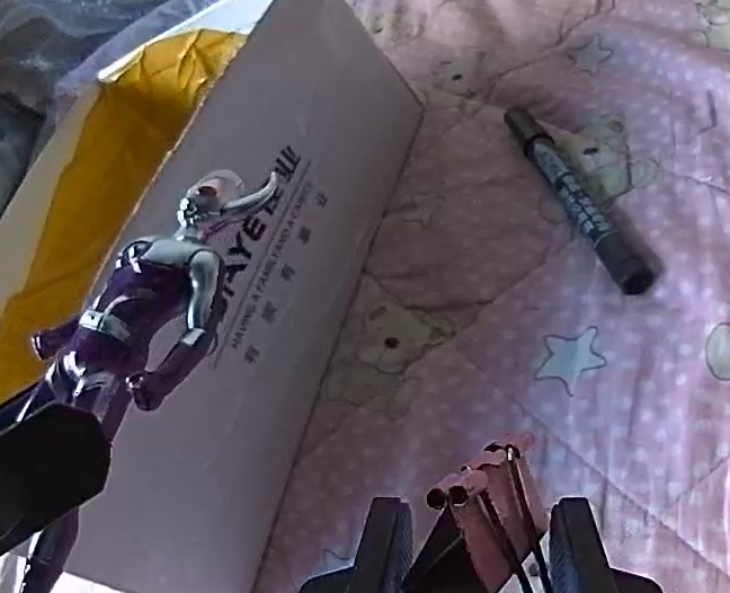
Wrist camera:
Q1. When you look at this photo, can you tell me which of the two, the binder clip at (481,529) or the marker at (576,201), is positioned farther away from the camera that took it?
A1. The marker

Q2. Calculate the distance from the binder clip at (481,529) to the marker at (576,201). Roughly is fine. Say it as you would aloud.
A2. Twenty centimetres

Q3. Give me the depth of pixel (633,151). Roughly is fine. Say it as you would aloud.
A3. Twenty-nine centimetres

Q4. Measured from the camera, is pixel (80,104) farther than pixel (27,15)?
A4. No

